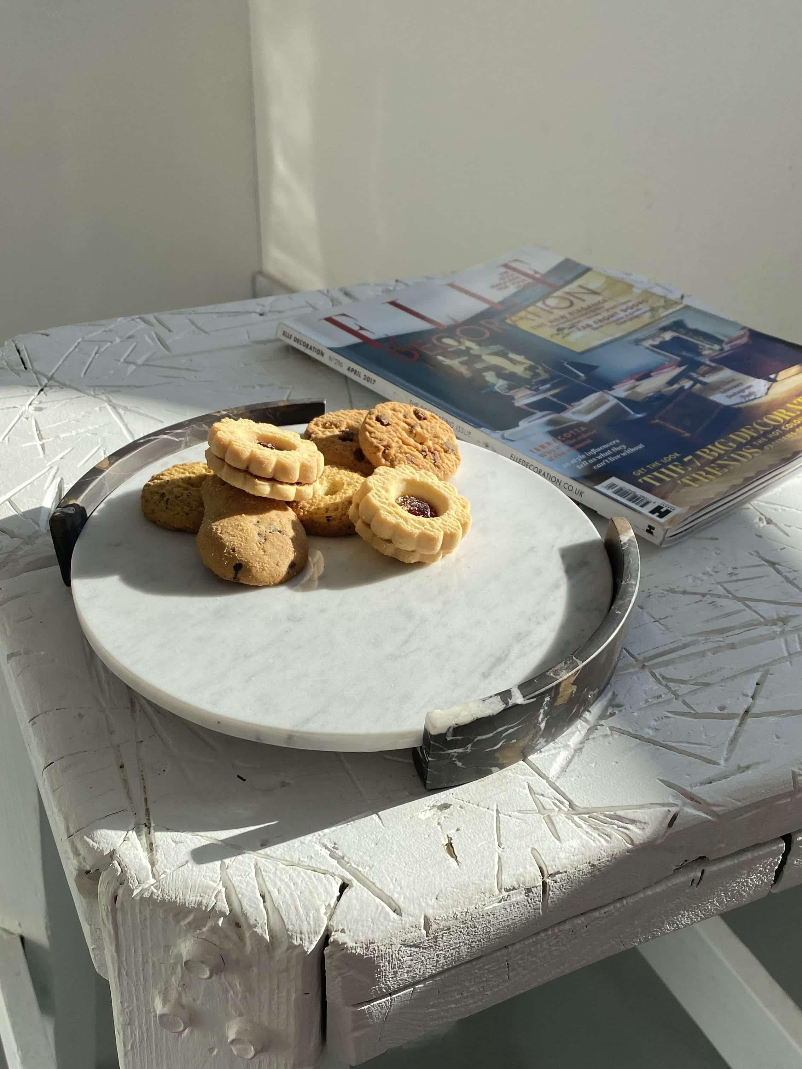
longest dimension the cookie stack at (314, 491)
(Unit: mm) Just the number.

168

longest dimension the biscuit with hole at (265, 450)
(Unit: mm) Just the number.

62

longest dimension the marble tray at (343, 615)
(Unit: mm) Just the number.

263

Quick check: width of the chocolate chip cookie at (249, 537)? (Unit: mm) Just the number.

61

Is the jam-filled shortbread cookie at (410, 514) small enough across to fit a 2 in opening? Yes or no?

no

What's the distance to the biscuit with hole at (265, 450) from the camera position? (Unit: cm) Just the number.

75.4

